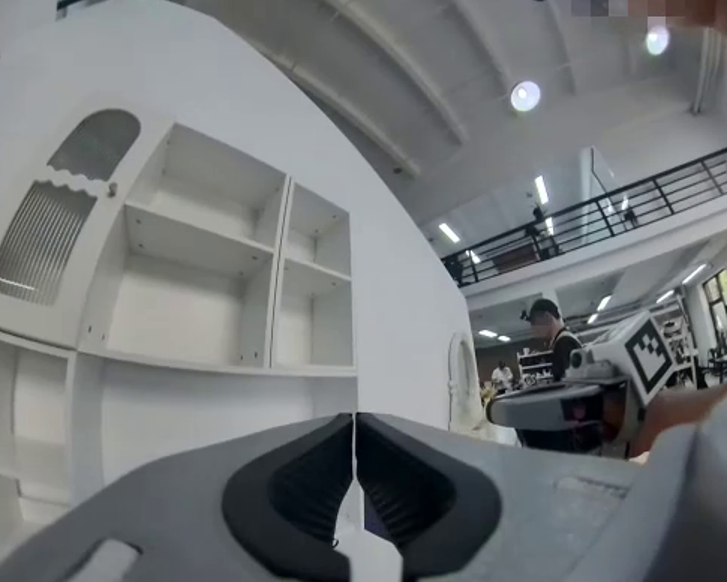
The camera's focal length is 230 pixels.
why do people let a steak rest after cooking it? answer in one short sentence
resting helps the meat hold on to its juices when it's cut.

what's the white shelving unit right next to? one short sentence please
it's next to a plain white wall.

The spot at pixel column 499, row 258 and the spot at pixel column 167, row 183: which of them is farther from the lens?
the spot at pixel column 499, row 258

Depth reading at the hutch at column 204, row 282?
651 mm

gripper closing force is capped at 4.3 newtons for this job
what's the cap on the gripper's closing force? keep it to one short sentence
the closing force is capped at 4.3 newtons.

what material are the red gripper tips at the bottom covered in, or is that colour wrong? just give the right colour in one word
black

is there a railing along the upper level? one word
yes

